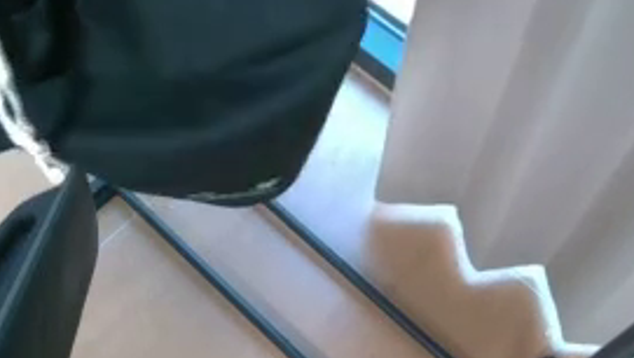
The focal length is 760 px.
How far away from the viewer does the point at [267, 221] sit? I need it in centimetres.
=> 131.3
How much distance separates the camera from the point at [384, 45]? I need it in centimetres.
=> 142.1
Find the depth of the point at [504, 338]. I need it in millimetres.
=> 1224
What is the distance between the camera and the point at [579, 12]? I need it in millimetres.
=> 719
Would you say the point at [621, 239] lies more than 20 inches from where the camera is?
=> yep
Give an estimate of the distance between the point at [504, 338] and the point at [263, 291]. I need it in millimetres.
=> 402
